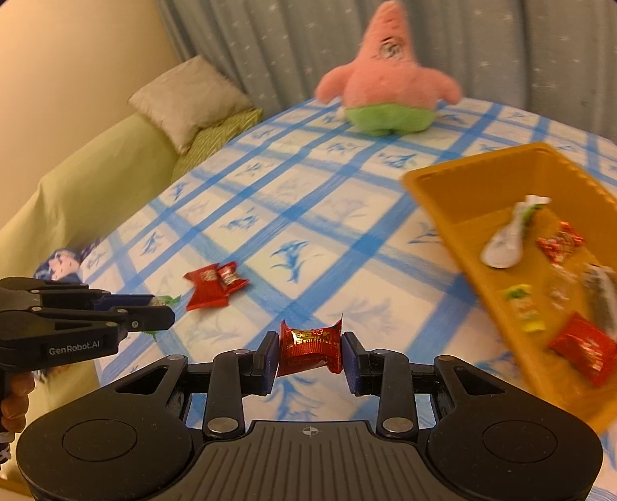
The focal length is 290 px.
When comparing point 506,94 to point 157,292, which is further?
point 506,94

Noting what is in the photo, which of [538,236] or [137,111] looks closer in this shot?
[538,236]

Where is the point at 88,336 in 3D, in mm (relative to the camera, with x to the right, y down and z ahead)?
(-117, 44, 123)

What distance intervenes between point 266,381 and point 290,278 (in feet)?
0.718

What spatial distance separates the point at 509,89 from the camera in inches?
19.00

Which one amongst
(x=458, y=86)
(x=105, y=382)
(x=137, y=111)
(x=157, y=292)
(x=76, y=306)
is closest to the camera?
(x=76, y=306)

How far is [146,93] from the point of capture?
1.060 meters

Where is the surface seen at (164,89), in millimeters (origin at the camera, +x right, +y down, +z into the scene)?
(-633, -721, 1079)

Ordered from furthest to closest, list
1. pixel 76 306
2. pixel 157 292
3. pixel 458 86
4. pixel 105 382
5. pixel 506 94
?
1. pixel 506 94
2. pixel 458 86
3. pixel 157 292
4. pixel 105 382
5. pixel 76 306

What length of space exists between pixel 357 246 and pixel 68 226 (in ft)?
4.143

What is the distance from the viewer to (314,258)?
0.321 meters

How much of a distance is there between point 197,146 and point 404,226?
100.2 cm

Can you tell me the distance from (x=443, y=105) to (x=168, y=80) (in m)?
1.159

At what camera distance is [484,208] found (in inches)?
11.40

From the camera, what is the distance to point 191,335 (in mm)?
287

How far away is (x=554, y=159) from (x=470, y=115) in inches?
12.07

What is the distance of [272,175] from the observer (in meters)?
0.483

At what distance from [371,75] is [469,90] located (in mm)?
368

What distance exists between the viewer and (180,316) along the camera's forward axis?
31.0 centimetres

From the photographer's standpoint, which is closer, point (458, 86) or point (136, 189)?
point (458, 86)

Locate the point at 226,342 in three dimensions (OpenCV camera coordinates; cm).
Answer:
(-7.9, 8.7, 27.0)

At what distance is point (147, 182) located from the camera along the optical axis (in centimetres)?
119.1

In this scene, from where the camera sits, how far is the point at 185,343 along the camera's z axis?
0.279 meters
